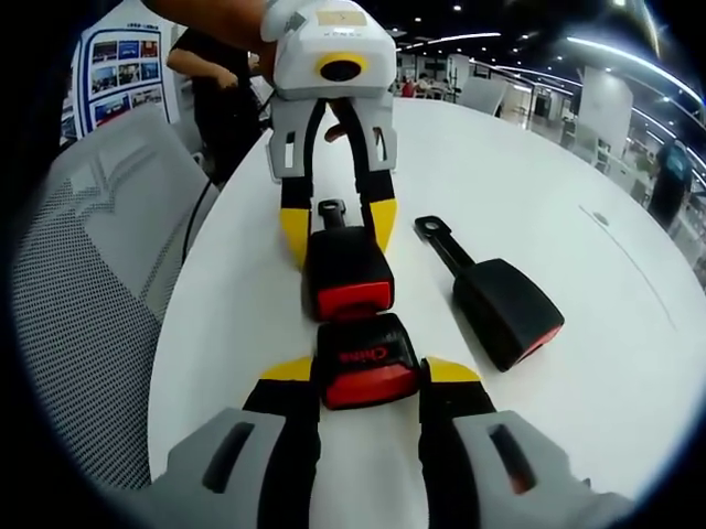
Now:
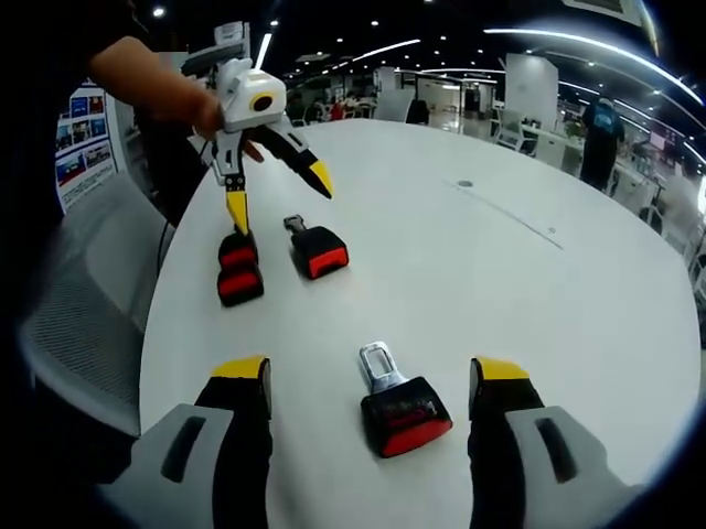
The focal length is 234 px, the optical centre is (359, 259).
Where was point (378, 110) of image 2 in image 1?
[462, 96]
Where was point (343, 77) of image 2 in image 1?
[416, 58]
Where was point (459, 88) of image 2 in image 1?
[530, 91]
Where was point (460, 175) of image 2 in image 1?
[591, 204]
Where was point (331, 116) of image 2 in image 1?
[401, 94]
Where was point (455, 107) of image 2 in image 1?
[524, 109]
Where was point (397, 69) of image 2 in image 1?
[472, 60]
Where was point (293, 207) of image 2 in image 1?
[423, 199]
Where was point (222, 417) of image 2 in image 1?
on the gripper
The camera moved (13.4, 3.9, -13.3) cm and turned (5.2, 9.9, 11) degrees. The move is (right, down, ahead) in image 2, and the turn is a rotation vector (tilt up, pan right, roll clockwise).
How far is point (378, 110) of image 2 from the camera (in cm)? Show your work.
In image 1: (462, 96)
Lens distortion: too large to triangulate
Depth ≈ 160.1 cm
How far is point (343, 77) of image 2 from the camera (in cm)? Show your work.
In image 1: (416, 58)
Lens distortion: too large to triangulate
Depth ≈ 489.9 cm
